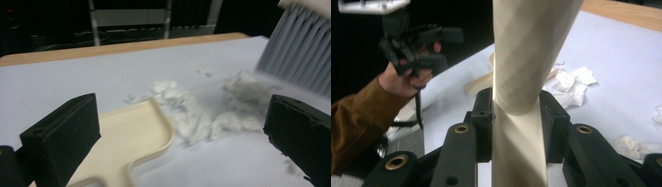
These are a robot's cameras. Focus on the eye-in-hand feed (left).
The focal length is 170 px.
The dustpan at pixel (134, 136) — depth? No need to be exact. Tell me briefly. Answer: Roughly 23 cm from the viewpoint.
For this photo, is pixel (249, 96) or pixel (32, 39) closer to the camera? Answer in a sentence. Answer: Pixel (249, 96) is nearer.
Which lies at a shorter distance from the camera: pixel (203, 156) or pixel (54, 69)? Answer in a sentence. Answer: Pixel (203, 156) is closer.
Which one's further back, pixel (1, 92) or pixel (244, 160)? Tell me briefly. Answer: Looks like pixel (1, 92).
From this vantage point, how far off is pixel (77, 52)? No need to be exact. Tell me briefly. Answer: Around 44 cm.
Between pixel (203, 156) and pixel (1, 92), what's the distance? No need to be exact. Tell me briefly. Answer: Approximately 33 cm.
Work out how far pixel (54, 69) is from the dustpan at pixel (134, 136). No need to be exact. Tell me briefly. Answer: Roughly 24 cm in a straight line.
